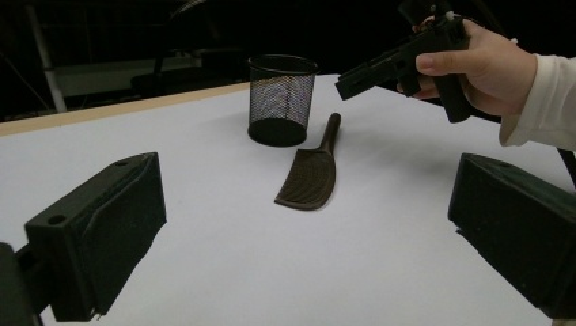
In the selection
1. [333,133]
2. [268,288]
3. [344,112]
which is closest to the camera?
[268,288]

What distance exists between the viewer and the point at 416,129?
48.6cm

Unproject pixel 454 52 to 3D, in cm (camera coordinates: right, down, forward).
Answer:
(15.8, -10.6, 27.9)

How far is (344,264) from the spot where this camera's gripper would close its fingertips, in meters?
0.148

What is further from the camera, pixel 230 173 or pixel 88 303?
pixel 230 173

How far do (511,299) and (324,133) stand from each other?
0.285 meters

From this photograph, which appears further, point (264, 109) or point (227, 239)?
point (264, 109)

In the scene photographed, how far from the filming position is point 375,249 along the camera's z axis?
0.817 feet

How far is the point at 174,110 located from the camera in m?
0.458

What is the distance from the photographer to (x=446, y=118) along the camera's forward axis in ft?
1.804

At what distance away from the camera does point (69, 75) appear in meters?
1.406

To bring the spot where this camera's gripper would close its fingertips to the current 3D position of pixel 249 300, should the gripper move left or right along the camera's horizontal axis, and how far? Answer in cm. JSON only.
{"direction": "left", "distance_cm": 3.6}

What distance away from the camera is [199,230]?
24.7 centimetres

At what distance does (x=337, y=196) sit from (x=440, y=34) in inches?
7.39

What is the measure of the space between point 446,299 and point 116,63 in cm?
180.6

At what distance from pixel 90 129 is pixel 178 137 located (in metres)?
0.113

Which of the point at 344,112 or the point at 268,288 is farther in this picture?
the point at 344,112

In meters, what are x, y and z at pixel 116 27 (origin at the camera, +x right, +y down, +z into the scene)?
(-0.968, -0.764, 1.648)

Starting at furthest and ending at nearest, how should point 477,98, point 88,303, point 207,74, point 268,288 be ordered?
point 207,74 > point 477,98 > point 268,288 > point 88,303

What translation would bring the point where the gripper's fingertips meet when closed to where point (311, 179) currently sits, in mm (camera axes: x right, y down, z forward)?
(16, 16, 206)

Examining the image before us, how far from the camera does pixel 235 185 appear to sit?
0.306 m

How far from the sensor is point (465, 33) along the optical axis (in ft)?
0.951

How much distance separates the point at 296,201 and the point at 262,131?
0.129 metres

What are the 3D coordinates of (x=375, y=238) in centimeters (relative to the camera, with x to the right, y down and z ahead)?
(7.8, 6.6, 26.1)

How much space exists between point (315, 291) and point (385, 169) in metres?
0.205

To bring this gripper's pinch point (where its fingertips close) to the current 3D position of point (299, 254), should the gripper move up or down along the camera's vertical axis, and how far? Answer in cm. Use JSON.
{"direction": "down", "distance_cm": 7.1}

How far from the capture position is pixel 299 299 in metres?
0.202
